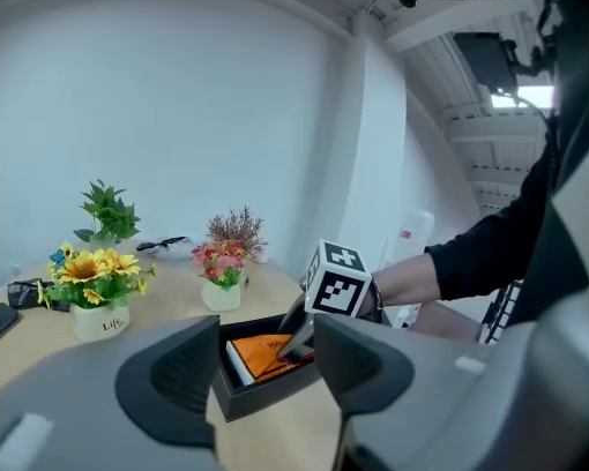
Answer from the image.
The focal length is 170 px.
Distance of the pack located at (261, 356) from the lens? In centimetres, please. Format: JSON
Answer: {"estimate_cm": 23.8}
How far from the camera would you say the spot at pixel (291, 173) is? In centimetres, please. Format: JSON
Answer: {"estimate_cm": 108.0}
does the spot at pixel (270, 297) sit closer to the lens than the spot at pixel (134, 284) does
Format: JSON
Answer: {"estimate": false}
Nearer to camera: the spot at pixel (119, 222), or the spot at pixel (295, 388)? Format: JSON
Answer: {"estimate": "spot at pixel (295, 388)"}
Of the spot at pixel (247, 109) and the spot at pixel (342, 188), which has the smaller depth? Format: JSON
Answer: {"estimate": "spot at pixel (247, 109)"}
